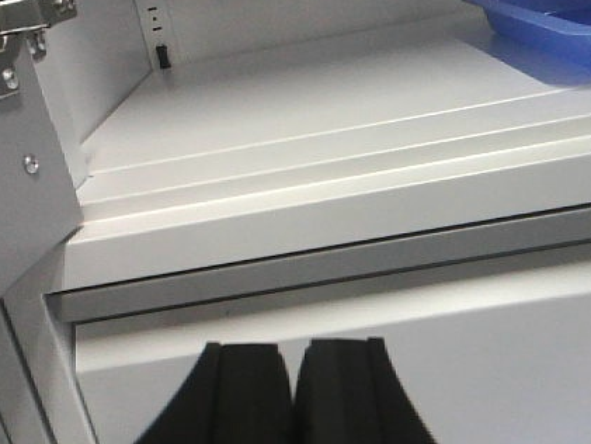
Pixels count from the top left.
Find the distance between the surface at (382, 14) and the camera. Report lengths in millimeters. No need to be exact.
712 mm.

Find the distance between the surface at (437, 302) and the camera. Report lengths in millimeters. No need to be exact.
335 mm.

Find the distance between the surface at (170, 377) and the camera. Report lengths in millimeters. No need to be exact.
348 mm.

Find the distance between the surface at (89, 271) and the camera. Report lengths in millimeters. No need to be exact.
326 mm.

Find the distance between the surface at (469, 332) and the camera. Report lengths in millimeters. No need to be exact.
335 mm.

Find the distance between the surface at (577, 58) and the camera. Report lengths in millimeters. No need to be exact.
386 mm.

